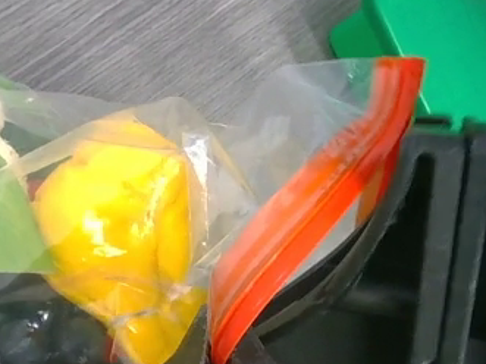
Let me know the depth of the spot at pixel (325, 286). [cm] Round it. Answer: Around 13 cm.
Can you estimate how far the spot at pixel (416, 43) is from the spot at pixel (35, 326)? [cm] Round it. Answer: Around 32 cm.
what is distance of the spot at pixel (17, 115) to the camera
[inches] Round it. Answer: Around 11 in.
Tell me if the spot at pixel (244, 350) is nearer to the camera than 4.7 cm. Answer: No.
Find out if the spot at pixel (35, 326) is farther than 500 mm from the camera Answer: No.
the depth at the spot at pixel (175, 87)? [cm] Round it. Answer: Around 32 cm.
